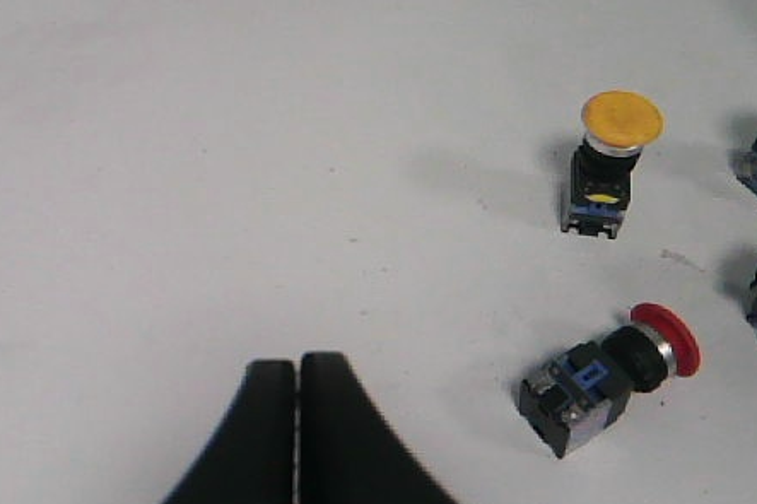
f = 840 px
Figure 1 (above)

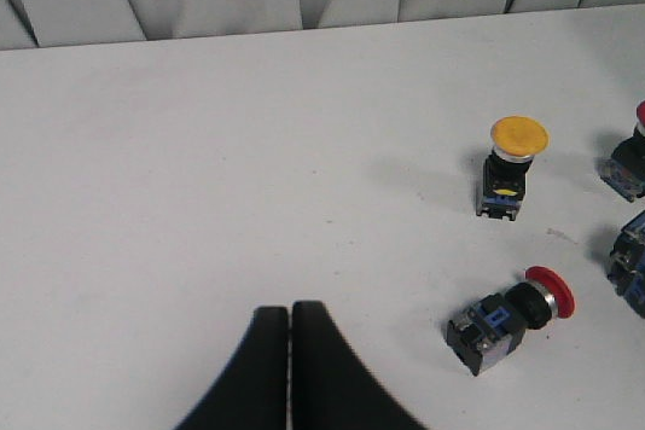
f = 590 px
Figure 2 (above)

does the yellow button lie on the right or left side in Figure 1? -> right
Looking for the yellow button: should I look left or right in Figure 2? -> right
